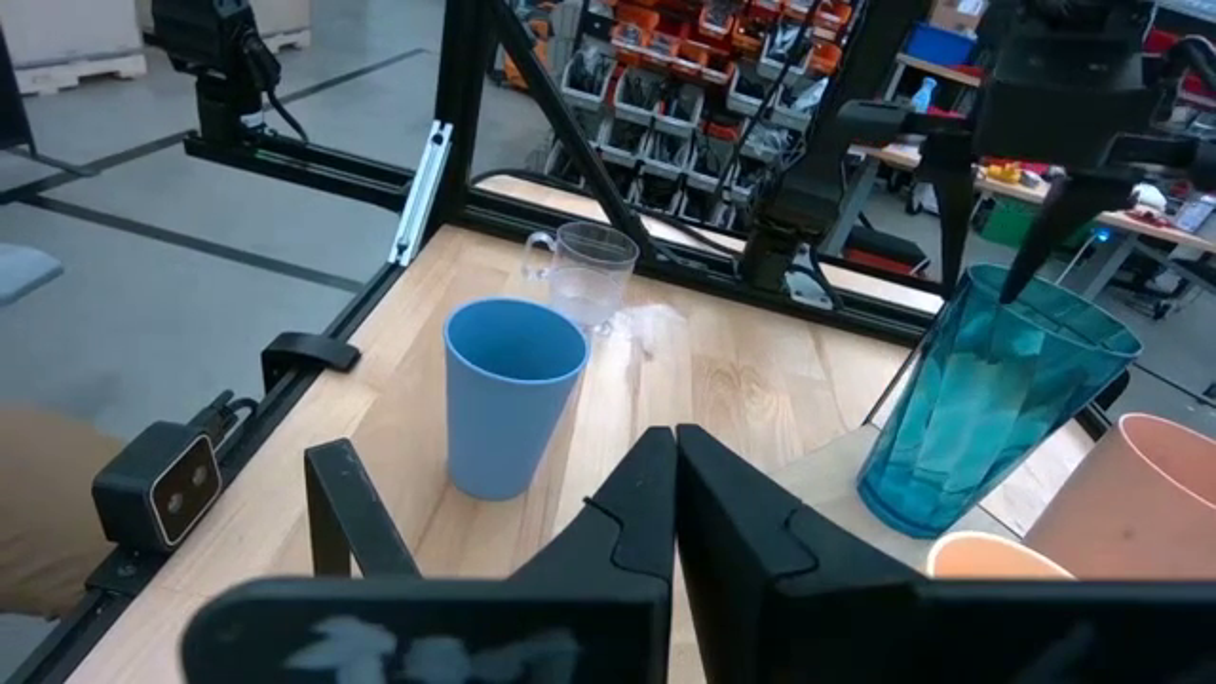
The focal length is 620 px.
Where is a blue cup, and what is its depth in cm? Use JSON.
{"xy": [517, 344], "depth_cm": 38.5}
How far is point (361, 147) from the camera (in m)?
2.86
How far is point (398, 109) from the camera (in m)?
3.44
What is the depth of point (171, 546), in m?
0.29
